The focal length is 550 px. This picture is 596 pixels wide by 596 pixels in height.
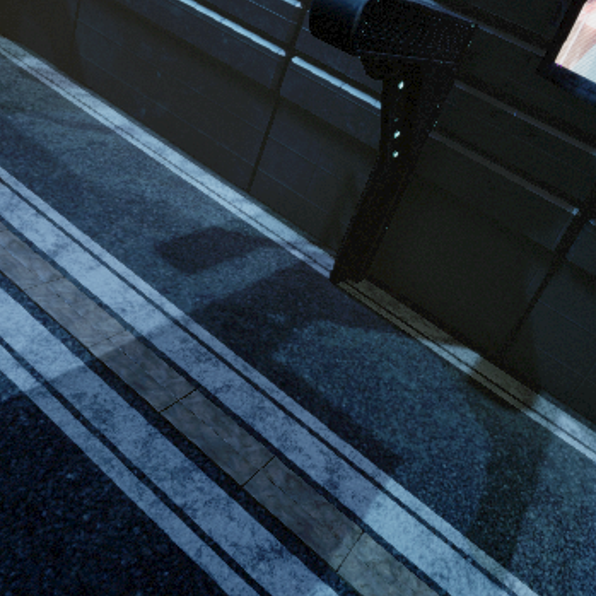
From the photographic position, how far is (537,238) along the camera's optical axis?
322 inches

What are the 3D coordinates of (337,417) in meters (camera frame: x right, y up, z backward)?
(0.56, -1.49, -7.41)

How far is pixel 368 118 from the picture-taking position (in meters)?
9.18

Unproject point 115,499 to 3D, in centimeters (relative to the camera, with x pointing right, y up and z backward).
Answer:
(-163, -180, -580)

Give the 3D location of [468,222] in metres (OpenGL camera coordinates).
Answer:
(2.94, 1.29, -8.97)

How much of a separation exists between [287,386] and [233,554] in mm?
2279

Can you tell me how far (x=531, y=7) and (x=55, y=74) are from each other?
11.3 metres

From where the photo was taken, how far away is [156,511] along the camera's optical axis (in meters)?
5.82

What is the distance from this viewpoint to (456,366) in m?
9.06

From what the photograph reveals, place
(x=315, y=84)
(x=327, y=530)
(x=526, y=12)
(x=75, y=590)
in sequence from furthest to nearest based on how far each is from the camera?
1. (x=315, y=84)
2. (x=526, y=12)
3. (x=327, y=530)
4. (x=75, y=590)

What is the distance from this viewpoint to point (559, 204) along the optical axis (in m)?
7.81

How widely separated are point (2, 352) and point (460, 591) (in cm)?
551

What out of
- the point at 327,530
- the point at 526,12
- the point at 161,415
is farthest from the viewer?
the point at 526,12

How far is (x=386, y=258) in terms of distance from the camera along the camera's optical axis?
10.1 meters

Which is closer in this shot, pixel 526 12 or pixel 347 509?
pixel 347 509

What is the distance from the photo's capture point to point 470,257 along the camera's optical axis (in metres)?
9.16

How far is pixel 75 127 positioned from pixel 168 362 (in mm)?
6718

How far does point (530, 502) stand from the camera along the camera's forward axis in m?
7.21

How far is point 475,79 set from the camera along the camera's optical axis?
7.91 meters

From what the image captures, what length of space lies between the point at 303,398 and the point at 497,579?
2.99 m

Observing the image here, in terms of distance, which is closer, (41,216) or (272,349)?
(272,349)

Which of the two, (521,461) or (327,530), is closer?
(327,530)

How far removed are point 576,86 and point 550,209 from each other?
219 centimetres
